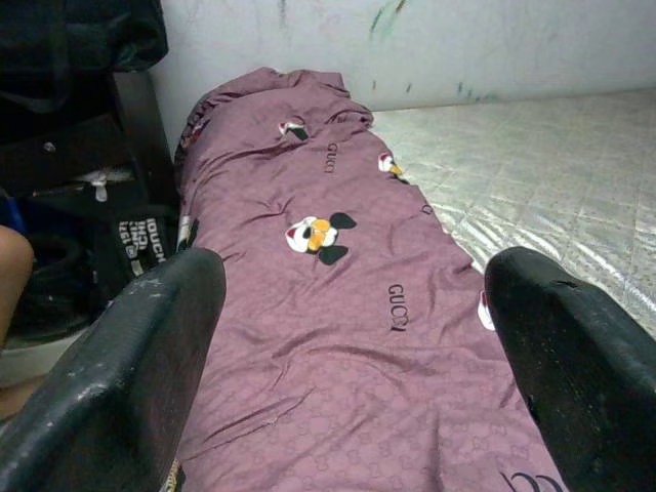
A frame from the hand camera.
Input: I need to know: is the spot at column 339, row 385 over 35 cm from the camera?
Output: Yes.
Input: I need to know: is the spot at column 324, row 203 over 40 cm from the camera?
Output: Yes.
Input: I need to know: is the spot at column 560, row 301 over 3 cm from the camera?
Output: Yes.
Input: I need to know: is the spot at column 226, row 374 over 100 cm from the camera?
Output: No.
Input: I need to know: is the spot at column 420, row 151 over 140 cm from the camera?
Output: No.
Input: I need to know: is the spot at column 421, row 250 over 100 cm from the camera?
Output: No.
